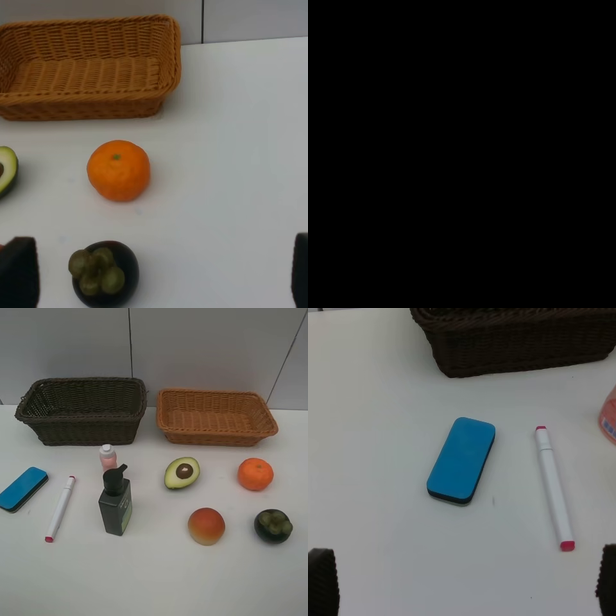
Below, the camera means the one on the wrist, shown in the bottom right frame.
Q1. What is the separation between the fingertips and the dark brown basket seen at (518, 343)?
A1. It's 39.1 cm.

Q2. What is the separation between the fingertips and the pink-tipped marker seen at (554, 487)?
A2. It's 29.7 cm.

Q3. What is the separation between the fingertips and the blue eraser seen at (461, 460)?
A3. It's 29.3 cm.

